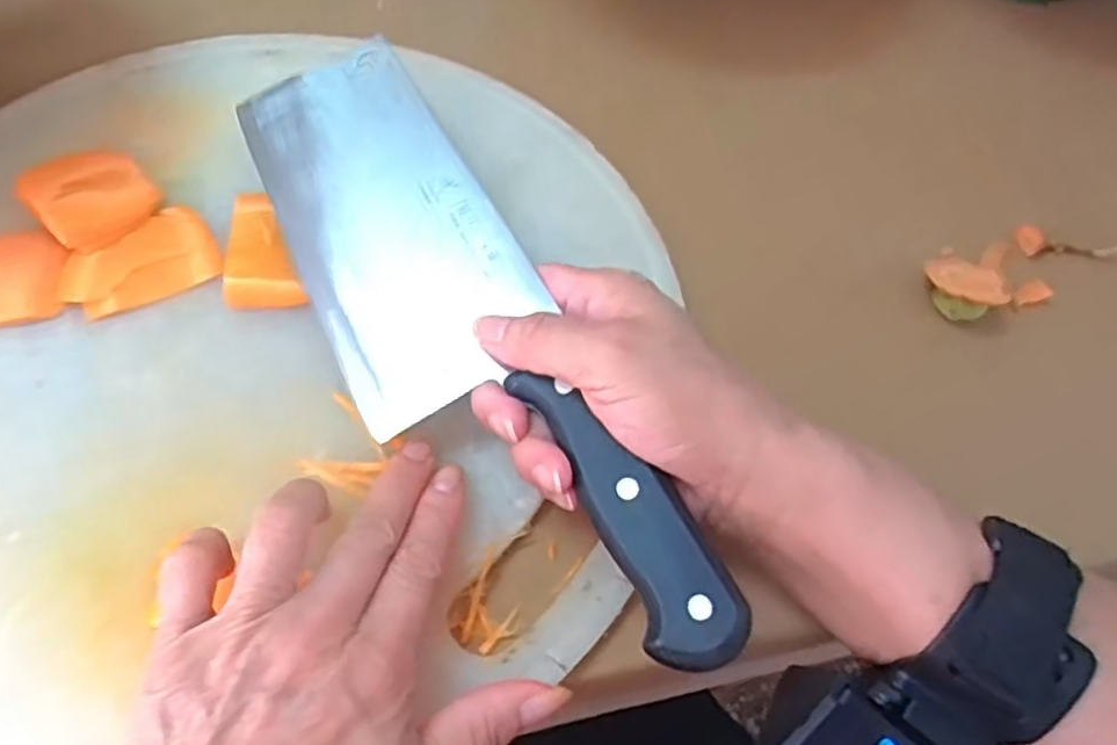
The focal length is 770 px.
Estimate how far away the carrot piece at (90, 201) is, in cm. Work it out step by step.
Edge pixels: (53, 159), (122, 237)
Real size ≈ 4.4 cm
Apparent size = √((122 - 53)² + (237 - 159)²) = 104 px
Distance from the camera = focal length × real size / apparent size = 770 × 4.4 / 104 = 32.6 cm
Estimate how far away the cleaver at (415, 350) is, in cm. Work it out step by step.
Edge pixels: (296, 76), (676, 670)
Real size ≈ 26.5 cm
Apparent size = √((676 - 296)² + (670 - 76)²) = 705 px
Distance from the camera = focal length × real size / apparent size = 770 × 26.5 / 705 = 28.9 cm
